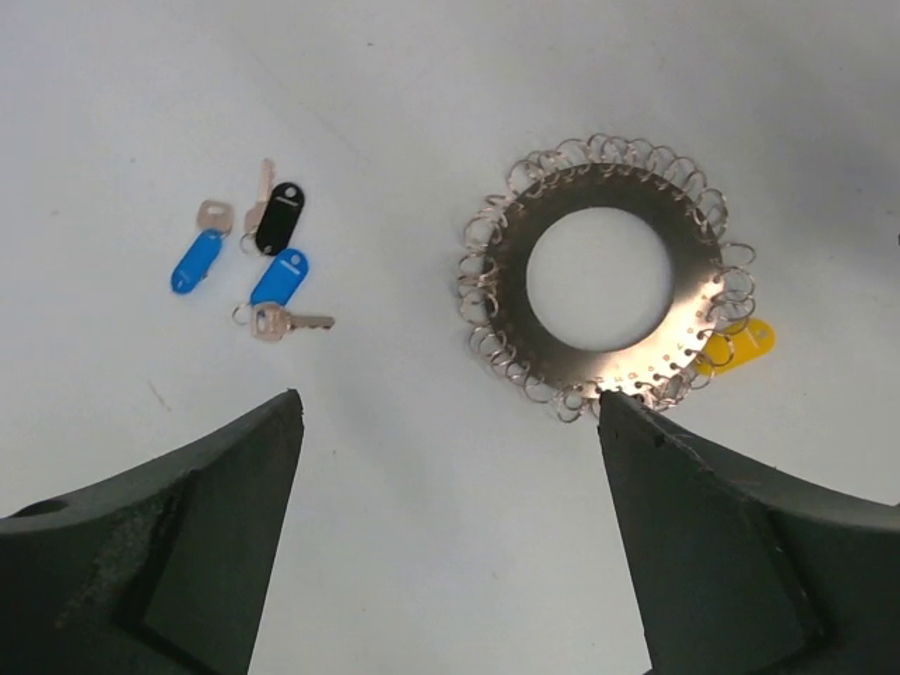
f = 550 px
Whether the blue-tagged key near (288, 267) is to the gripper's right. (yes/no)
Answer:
No
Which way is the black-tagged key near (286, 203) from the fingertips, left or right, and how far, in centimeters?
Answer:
Roughly 10.4 centimeters left for the black-tagged key near (286, 203).
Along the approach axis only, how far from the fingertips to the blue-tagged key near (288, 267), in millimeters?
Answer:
It's 173 millimeters.
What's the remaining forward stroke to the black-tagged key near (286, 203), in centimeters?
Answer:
20.7 centimeters more.
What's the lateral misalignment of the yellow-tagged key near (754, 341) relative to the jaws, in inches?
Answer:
6.9 inches right, roughly.
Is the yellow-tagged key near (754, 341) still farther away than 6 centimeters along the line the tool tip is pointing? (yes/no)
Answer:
Yes
